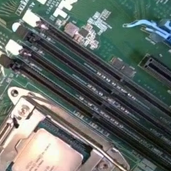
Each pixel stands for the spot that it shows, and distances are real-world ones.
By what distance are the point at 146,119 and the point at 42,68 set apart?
7.7 centimetres

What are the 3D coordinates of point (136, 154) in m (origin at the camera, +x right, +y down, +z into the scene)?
(0.035, 0.049, 0.193)

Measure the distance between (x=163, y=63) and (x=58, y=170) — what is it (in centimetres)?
10.1

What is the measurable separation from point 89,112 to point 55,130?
0.027 m

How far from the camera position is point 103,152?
0.622 feet

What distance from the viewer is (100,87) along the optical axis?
180mm

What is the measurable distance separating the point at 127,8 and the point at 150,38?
0.95 inches

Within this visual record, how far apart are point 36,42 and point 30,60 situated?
0.042 ft

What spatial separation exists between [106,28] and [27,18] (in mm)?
51

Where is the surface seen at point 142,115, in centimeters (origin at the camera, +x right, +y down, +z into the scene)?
(3.7, 2.0, 18.5)

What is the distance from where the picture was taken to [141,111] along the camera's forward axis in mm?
185

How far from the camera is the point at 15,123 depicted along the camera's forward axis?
18.3 centimetres

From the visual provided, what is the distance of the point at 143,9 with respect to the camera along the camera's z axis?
0.177 m

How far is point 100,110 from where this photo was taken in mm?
184

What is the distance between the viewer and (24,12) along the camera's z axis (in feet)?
0.573

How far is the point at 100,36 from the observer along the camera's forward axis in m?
0.179

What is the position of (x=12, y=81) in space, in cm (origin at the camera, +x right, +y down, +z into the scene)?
(-5.1, -0.3, 18.2)

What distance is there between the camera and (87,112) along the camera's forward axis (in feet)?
0.601
